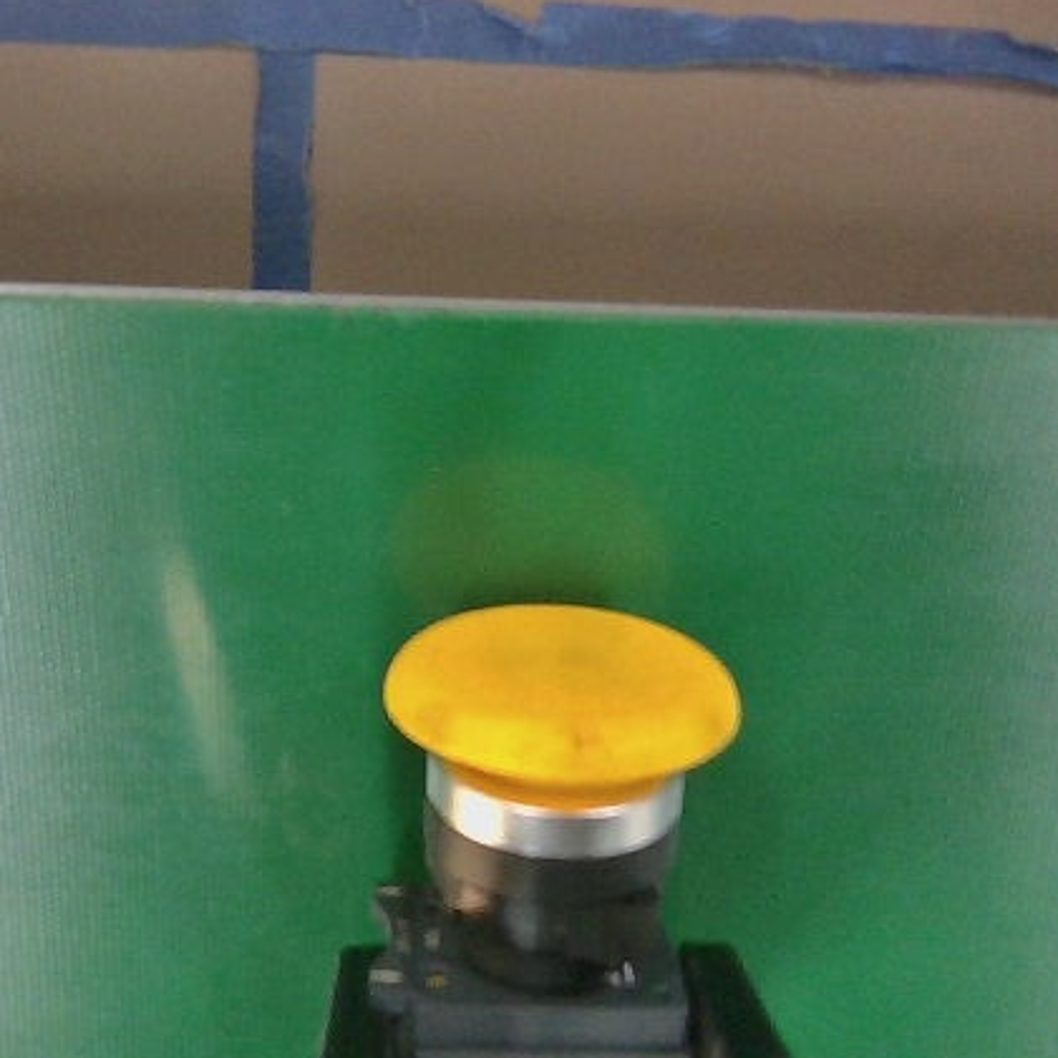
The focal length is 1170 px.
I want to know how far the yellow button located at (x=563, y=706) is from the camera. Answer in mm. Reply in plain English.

From the lens, the yellow button located at (x=563, y=706) is about 133 mm away.

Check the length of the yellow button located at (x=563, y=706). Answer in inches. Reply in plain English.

Taking its longest dimension, the yellow button located at (x=563, y=706) measures about 1.6 in.

